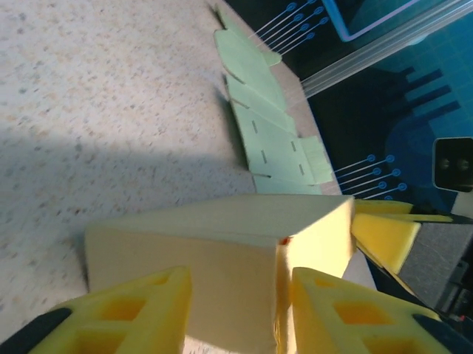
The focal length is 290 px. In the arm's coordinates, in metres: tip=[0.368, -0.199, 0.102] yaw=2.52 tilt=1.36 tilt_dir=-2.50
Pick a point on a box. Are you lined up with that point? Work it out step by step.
Box: pixel (221, 250)
Where the gripper would land if lowered straight down: (240, 282)
Error right in the picture ≈ -0.005 m
Error up in the picture ≈ 0.010 m
Picture right, in the arm's axes = (cos(yaw), sin(yaw)) = (cos(2.52), sin(2.52)) = (-0.813, 0.582)
Picture up, in the arm's axes = (-sin(yaw), cos(yaw)) = (-0.582, -0.813)
Move = error right × picture right + error up × picture up = -0.005 × (-0.813, 0.582) + 0.010 × (-0.582, -0.813) = (-0.002, -0.011) m
Goal = tip + move = (0.368, -0.199) + (-0.002, -0.011) = (0.366, -0.210) m
Length of the move = √((-0.002)² + (-0.011)²) = 0.011 m
Lined up (within 0.02 m)? 0.011 < 0.02, so yes
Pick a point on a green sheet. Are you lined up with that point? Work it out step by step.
Green sheet: pixel (273, 127)
Where the gripper would land if lowered straight down: (240, 282)
Error right in the picture ≈ 0.190 m
Error up in the picture ≈ 0.326 m
Picture right, in the arm's axes = (cos(yaw), sin(yaw)) = (cos(2.52), sin(2.52)) = (-0.813, 0.582)
Picture up, in the arm's axes = (-sin(yaw), cos(yaw)) = (-0.582, -0.813)
Move = error right × picture right + error up × picture up = 0.190 × (-0.813, 0.582) + 0.326 × (-0.582, -0.813) = (-0.344, -0.154) m
Goal = tip + move = (0.368, -0.199) + (-0.344, -0.154) = (0.024, -0.353) m
Length of the move = √((-0.344)² + (-0.154)²) = 0.377 m
Lined up (within 0.02 m)? 0.377 ≥ 0.02, so no
